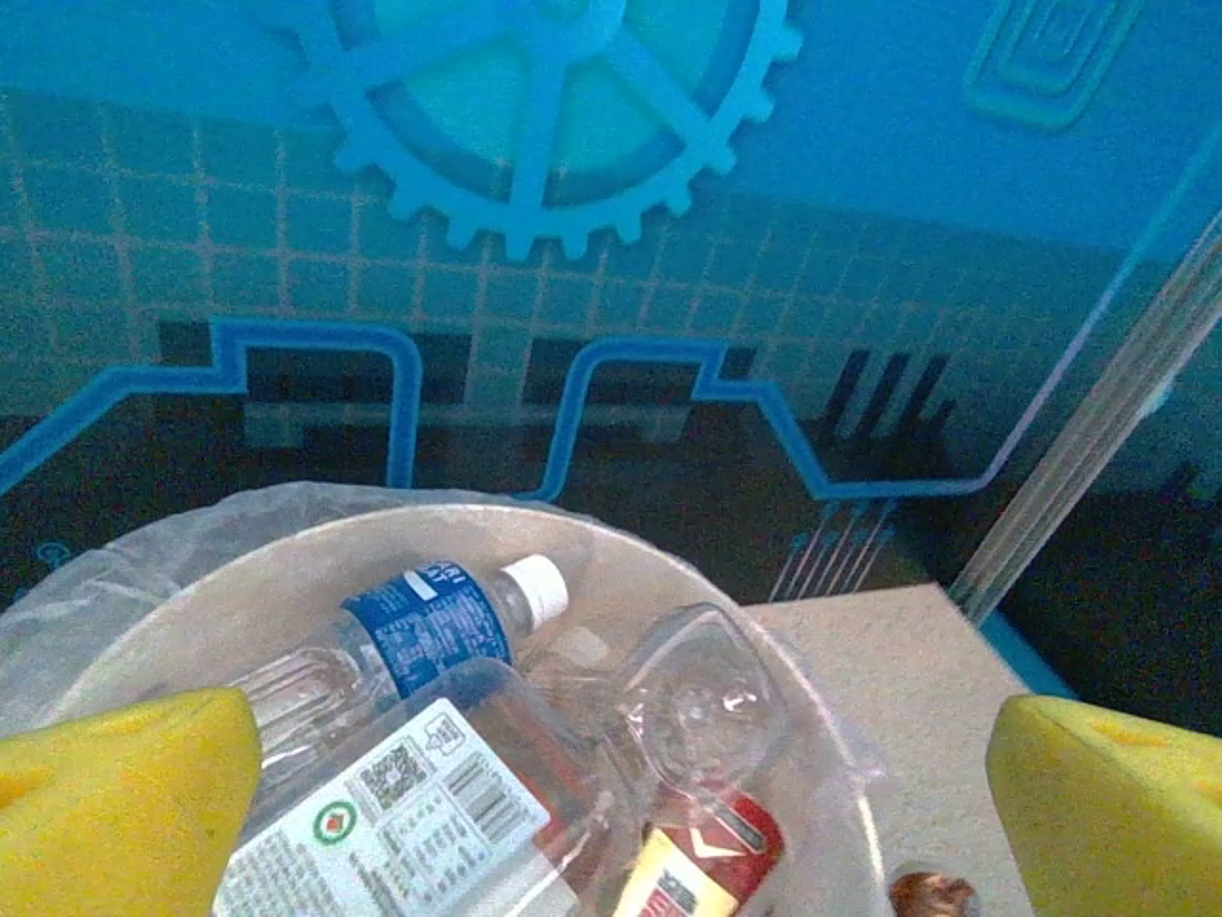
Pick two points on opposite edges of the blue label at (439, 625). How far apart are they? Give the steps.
Real size ≈ 4.4 cm
Edges: (380, 653), (489, 603)
Size in pixels = √((489 − 380)² + (653 − 603)²) = 120 px
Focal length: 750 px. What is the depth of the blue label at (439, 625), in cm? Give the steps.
Distance = focal length × real size ÷ size in pixels = 750 × 4.4 ÷ 120 = 27.5 cm
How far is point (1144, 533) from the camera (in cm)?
70.6
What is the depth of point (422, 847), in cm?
21.1
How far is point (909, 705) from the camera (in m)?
0.697
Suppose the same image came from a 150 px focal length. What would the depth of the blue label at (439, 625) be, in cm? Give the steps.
Distance = focal length × real size ÷ size in pixels = 150 × 4.4 ÷ 120 = 5.5 cm
